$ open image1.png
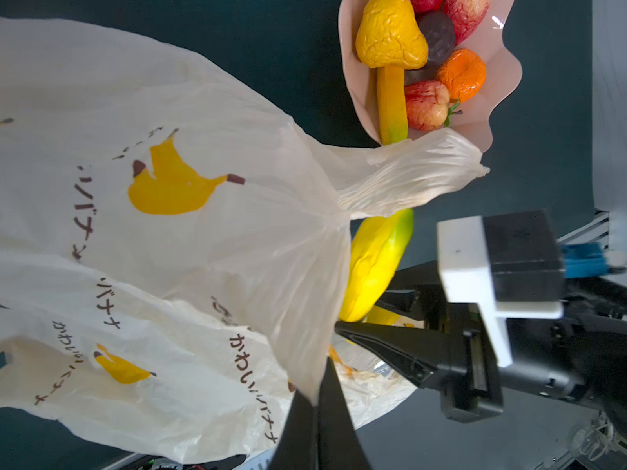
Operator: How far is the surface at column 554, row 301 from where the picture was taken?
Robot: Roughly 0.120 meters
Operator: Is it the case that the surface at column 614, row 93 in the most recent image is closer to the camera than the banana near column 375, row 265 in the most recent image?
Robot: Nope
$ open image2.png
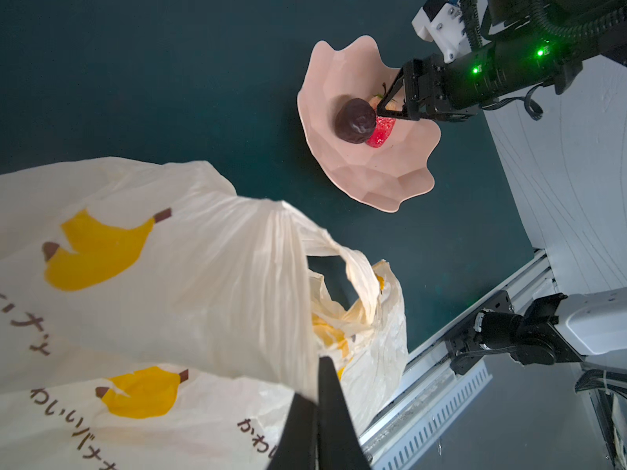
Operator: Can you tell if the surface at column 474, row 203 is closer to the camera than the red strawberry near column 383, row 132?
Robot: Nope
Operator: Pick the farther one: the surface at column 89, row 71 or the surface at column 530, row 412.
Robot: The surface at column 530, row 412
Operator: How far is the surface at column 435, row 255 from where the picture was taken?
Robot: Roughly 0.468 meters
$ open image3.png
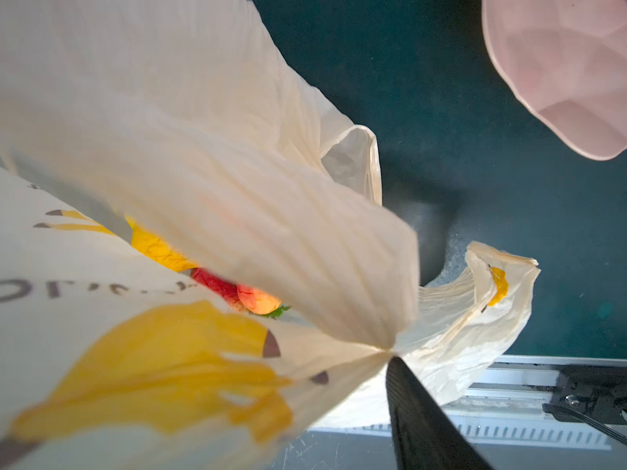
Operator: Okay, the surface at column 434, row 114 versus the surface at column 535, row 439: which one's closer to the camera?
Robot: The surface at column 434, row 114
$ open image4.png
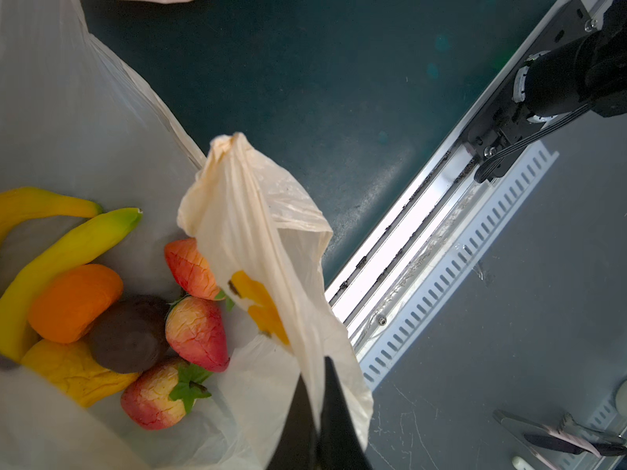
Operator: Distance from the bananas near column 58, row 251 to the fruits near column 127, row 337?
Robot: Roughly 0.081 meters
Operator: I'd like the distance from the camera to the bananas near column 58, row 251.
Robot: Roughly 0.200 meters
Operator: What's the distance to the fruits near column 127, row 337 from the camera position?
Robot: Roughly 0.194 meters
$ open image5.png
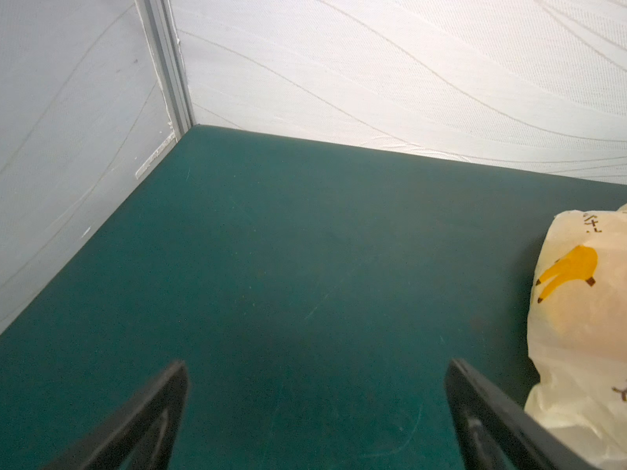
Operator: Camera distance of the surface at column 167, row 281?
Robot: Roughly 0.258 meters
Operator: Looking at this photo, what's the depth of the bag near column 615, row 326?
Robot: Roughly 0.169 meters
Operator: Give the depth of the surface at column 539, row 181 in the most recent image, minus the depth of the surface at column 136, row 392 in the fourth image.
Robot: 0.201 meters
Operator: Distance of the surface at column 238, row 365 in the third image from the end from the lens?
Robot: Roughly 0.090 meters
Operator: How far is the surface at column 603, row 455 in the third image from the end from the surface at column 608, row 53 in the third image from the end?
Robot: Roughly 0.429 meters
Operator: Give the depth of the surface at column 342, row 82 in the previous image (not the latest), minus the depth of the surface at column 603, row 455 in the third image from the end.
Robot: -0.066 meters
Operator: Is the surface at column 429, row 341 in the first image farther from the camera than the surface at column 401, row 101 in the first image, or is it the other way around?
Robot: The surface at column 401, row 101 in the first image
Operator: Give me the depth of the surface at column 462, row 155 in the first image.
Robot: Roughly 0.129 meters
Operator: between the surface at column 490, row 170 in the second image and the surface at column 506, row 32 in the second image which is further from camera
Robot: The surface at column 490, row 170 in the second image
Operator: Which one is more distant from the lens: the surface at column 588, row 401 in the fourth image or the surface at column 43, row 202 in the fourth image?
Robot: The surface at column 588, row 401 in the fourth image
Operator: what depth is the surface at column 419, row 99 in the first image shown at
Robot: Roughly 0.309 meters
